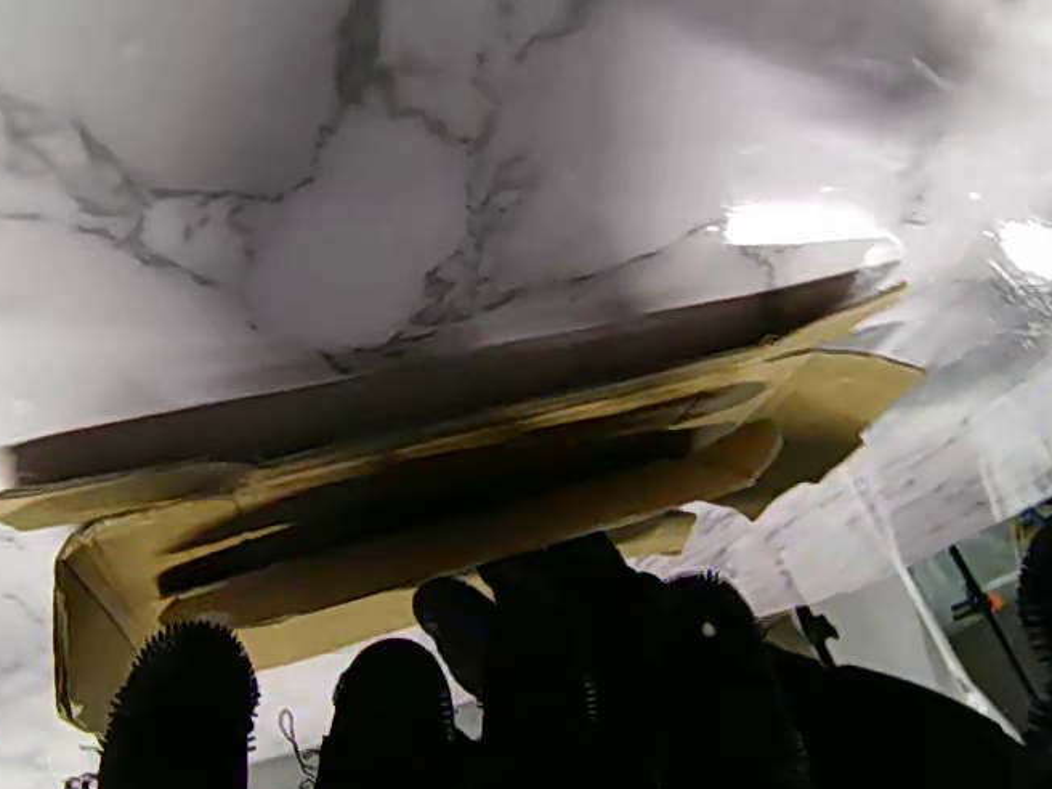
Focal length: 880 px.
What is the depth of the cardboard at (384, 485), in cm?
19.9
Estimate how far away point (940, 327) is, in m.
0.255
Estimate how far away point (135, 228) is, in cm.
10.7
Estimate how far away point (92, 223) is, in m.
0.104
